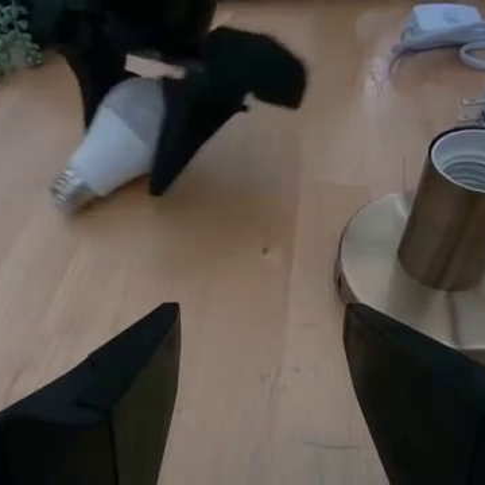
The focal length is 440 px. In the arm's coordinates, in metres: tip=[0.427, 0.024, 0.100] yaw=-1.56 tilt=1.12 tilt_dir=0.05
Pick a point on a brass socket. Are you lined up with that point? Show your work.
Brass socket: at (466, 202)
Going straight down, the gripper lands at: (267, 455)
Error right in the picture ≈ 0.079 m
Error up in the picture ≈ 0.060 m
Picture right, in the arm's axes = (cos(yaw), sin(yaw)) = (cos(-1.56), sin(-1.56)) = (0.011, -1.000)
Picture up, in the arm's axes = (-sin(yaw), cos(yaw)) = (1.000, 0.011)
Move = error right × picture right + error up × picture up = 0.079 × (0.011, -1.000) + 0.060 × (1.000, 0.011) = (0.061, -0.078) m
Target = tip + move = (0.427, 0.024) + (0.061, -0.078) = (0.488, -0.054) m
Length of the move = √(0.061² + (-0.078)²) = 0.099 m
Lined up (within 0.02 m)? 0.099 ≥ 0.02, so no
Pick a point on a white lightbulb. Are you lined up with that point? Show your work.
White lightbulb: at (116, 135)
Going straight down, the gripper lands at: (267, 455)
Error right in the picture ≈ -0.080 m
Error up in the picture ≈ 0.176 m
Picture right, in the arm's axes = (cos(yaw), sin(yaw)) = (cos(-1.56), sin(-1.56)) = (0.011, -1.000)
Picture up, in the arm's axes = (-sin(yaw), cos(yaw)) = (1.000, 0.011)
Move = error right × picture right + error up × picture up = -0.080 × (0.011, -1.000) + 0.176 × (1.000, 0.011) = (0.175, 0.082) m
Target = tip + move = (0.427, 0.024) + (0.175, 0.082) = (0.602, 0.106) m
Length of the move = √(0.175² + 0.082²) = 0.193 m
Lined up (within 0.02 m)? 0.193 ≥ 0.02, so no
